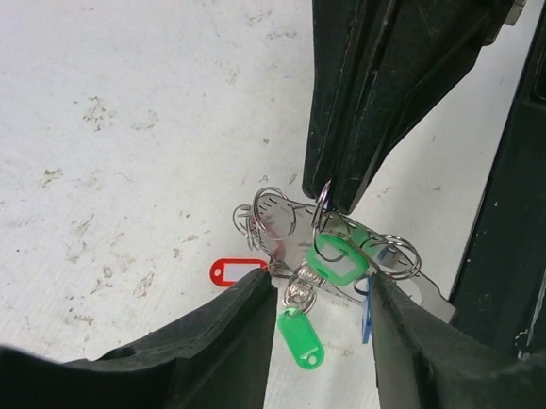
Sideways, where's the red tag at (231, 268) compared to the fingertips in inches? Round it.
Something like 3 in left.
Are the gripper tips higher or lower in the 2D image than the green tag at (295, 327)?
In the 2D image, the gripper tips appear higher than the green tag at (295, 327).
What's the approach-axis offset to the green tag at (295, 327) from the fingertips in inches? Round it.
2 in ahead.
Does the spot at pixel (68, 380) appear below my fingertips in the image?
Yes.
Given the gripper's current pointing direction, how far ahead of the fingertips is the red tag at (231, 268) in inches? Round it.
Estimated 4 in.
